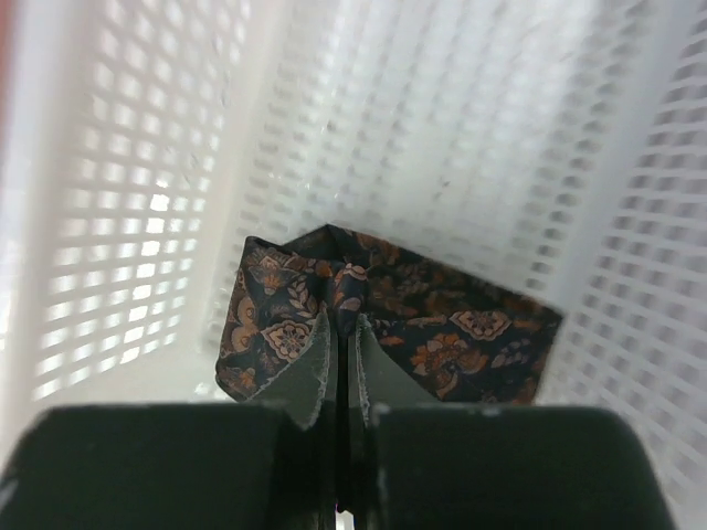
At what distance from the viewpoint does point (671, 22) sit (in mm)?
186

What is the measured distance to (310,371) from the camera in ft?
0.31

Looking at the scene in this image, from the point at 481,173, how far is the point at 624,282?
85mm

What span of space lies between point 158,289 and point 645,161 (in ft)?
0.76

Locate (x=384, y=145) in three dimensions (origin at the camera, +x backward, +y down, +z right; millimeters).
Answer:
(-226, -63, 18)

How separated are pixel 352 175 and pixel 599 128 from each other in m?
0.12

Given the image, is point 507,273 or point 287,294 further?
point 507,273

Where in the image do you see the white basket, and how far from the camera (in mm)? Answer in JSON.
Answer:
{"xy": [134, 221], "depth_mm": 181}

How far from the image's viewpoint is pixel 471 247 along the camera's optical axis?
0.23 meters

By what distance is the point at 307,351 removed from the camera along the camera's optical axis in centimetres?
10.7

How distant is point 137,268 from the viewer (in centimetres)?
19.2

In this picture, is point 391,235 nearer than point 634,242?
No

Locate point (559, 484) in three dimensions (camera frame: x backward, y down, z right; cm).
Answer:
(-3.0, 1.5, 1.5)

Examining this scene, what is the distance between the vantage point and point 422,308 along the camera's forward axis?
0.22 metres

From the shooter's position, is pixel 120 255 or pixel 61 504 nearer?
pixel 61 504

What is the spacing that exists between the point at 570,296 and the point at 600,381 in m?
0.04

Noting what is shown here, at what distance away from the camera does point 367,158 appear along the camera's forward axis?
0.746 ft

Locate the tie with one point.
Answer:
(441, 332)

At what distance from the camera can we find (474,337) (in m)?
0.18
